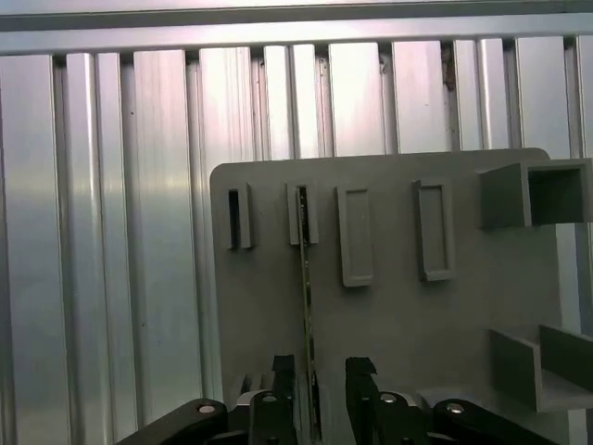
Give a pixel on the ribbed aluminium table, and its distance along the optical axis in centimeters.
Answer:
(112, 233), 22.0 centimeters

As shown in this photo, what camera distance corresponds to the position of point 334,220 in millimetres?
214

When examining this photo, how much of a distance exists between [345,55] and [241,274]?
14.8cm

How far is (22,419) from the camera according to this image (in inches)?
8.49

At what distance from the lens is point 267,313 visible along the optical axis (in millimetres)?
215

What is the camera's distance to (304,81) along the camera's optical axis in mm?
226

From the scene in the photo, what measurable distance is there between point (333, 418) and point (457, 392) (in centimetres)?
7.5

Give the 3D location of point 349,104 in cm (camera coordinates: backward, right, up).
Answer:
(-22.6, 3.4, 7.6)

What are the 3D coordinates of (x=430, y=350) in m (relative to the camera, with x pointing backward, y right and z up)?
(-0.217, 0.081, -0.073)

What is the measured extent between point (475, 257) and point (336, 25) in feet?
0.542

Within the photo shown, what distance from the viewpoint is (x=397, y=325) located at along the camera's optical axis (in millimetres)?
217

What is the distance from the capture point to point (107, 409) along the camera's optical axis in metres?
0.218

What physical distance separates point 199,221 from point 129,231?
43 millimetres

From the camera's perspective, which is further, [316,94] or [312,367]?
[316,94]

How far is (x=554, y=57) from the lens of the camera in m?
0.230

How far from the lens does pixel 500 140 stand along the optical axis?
0.228 metres
